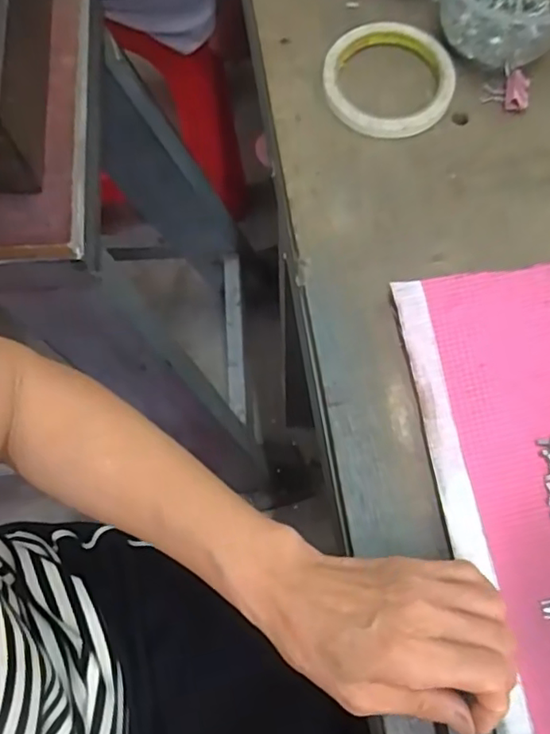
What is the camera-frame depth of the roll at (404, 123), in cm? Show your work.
Edge pixels: (322, 80), (456, 80)
Actual span across the line of sight: about 10.2 cm
Apparent span = 456 - 322 = 134 px
Focal length: about 600 px
Depth = focal length * actual span / apparent span = 600 * 10.2 / 134 = 45.7 cm
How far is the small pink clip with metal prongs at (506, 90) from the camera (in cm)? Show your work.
Edge pixels: (482, 89), (529, 89)
Actual span across the line of sight: about 3.5 cm
Apparent span = 529 - 482 = 47 px
Depth = focal length * actual span / apparent span = 600 * 3.5 / 47 = 44.7 cm
